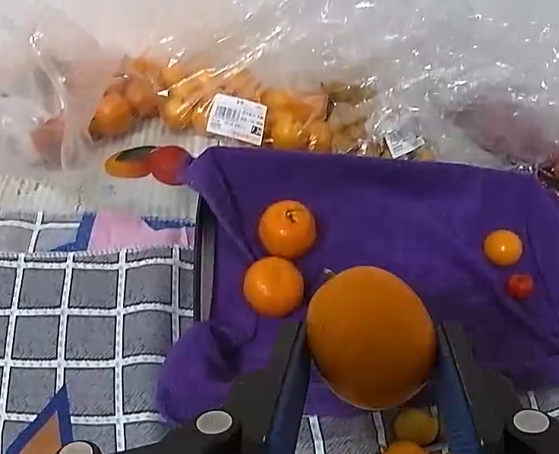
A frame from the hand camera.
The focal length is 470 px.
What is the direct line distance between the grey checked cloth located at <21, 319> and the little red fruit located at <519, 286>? Best guess: 15.1in.
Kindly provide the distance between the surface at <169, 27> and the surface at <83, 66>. It's about 4.6in.
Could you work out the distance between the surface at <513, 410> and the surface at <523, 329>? 12.2in
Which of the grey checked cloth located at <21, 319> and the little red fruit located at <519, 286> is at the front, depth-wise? Should be the grey checked cloth.
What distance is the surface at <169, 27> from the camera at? It's about 16.8in away.
